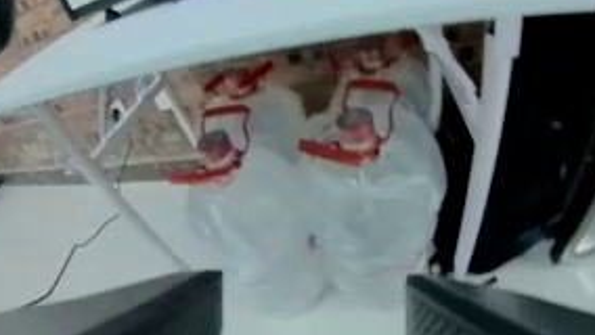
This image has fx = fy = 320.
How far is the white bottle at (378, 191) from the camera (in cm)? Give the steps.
Real span ~ 21.9 cm
Opposite edges: (310, 206), (444, 178)
Span in pixels = sqrt((444 - 310)**2 + (206 - 178)**2) = 137 px
Distance from the camera = focal length * real span / span in pixels = 320 * 21.9 / 137 = 51.2 cm
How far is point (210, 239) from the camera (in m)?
0.547
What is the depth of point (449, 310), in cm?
6.8
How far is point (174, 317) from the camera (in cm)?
6.9
